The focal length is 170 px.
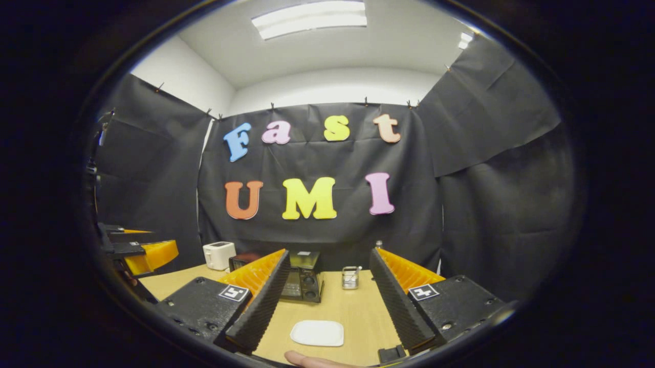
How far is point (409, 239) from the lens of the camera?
3.117ft

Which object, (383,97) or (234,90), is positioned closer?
(383,97)

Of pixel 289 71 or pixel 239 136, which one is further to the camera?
pixel 289 71

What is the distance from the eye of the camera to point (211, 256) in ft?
2.27

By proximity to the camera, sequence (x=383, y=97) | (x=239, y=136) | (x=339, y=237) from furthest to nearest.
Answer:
(x=383, y=97)
(x=239, y=136)
(x=339, y=237)

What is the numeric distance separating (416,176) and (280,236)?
1.05 meters

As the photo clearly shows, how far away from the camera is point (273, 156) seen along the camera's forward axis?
117.3cm

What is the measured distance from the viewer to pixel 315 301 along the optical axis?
47.8 centimetres

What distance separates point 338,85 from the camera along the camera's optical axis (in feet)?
5.44

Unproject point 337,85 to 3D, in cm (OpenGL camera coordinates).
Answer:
(10.5, 144.5, -166.1)

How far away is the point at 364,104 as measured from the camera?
49.25 inches

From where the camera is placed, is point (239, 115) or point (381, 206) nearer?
point (381, 206)

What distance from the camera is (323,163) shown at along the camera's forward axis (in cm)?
116.0

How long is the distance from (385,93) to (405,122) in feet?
2.35

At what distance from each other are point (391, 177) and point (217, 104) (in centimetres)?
239.5

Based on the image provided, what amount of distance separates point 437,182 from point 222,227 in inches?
65.13

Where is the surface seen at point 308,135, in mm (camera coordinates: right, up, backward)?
(-163, 465, -1212)

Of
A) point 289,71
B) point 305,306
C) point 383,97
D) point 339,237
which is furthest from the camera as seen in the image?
point 289,71

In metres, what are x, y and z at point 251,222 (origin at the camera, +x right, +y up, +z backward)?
(-0.552, -0.284, -1.044)

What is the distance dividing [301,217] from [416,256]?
0.86 metres

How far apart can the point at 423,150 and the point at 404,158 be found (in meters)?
0.19

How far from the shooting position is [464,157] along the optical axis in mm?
694

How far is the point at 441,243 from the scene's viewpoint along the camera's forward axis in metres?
0.89
